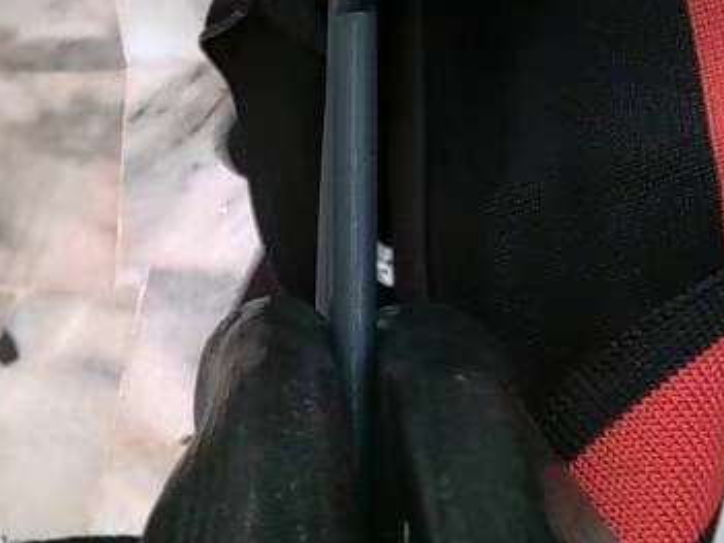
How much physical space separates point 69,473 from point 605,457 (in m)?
0.875

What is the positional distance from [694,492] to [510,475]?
0.042m

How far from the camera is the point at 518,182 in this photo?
12.0 cm

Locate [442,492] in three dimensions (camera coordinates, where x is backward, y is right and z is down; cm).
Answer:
(-6.1, 0.6, 1.6)

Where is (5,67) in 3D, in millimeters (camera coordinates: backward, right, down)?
(-1168, -520, -298)

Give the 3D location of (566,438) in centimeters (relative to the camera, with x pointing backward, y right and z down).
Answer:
(-9.3, 2.2, 1.8)

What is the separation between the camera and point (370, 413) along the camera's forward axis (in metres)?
0.080

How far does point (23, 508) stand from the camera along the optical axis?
2.819ft

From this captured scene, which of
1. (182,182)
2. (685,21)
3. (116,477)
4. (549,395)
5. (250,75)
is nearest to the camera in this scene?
(549,395)

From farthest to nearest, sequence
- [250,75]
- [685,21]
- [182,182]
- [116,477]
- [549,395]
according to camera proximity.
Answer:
[182,182], [116,477], [250,75], [685,21], [549,395]

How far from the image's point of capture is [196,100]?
1.080m

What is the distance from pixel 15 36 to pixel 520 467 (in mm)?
1300

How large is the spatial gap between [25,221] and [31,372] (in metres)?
0.213

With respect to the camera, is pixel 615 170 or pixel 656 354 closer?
pixel 656 354

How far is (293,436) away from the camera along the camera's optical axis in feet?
0.217

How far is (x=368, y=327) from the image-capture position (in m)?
0.089

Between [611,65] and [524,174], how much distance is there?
1.9 cm

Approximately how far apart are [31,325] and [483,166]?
93.9cm

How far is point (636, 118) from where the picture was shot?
4.57 inches

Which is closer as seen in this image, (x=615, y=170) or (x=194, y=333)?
(x=615, y=170)

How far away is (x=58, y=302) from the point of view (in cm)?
97.0

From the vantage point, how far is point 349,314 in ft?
0.294

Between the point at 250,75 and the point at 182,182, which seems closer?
the point at 250,75
